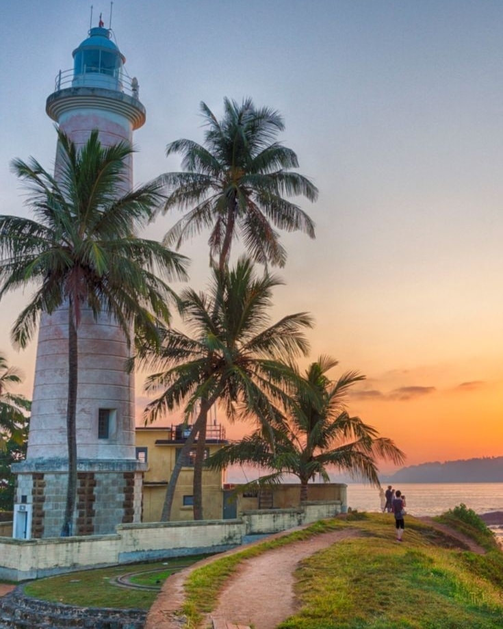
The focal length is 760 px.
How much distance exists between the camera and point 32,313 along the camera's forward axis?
2650 centimetres

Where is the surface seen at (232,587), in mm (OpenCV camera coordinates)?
(-385, 5480, 15219)

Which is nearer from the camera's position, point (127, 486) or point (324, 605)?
point (324, 605)

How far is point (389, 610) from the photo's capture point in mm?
12984

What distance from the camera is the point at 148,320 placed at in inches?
1068

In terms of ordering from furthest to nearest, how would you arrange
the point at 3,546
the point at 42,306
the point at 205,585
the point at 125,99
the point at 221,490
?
the point at 221,490
the point at 125,99
the point at 42,306
the point at 3,546
the point at 205,585

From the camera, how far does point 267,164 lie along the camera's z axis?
32594 millimetres

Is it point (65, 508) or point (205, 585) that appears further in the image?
point (65, 508)

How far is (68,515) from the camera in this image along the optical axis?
25.2 metres

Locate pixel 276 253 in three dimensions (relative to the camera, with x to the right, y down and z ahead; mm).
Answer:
(1097, -2638, 32844)

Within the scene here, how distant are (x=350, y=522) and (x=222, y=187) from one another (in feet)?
49.3

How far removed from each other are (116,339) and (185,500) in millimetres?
10815

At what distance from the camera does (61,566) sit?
21.5 m

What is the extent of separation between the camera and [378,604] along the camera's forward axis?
1341cm

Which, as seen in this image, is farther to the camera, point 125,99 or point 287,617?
point 125,99

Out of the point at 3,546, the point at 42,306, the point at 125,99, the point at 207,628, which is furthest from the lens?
the point at 125,99

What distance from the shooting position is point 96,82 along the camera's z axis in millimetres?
31141

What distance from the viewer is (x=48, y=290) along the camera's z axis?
25547mm

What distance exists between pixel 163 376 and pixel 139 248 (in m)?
4.78

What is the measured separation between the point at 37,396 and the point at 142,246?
7274 mm

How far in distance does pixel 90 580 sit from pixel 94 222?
12.1 m

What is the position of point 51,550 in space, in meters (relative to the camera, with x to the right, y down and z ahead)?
(-5.65, 6.68, 21.45)

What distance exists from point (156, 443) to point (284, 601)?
2424 cm
